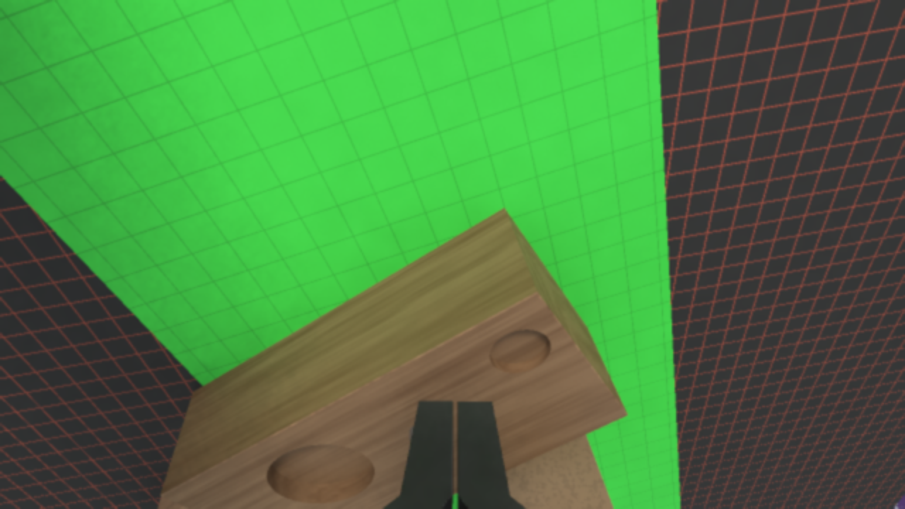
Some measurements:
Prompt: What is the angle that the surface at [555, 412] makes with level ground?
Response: approx. 0 degrees

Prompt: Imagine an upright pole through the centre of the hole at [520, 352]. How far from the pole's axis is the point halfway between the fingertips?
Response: approx. 43 mm

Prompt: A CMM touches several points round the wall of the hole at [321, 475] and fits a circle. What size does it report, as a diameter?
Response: approx. 42 mm

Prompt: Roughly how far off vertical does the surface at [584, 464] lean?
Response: approx. 0 degrees

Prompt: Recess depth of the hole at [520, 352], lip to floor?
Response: approx. 4 mm

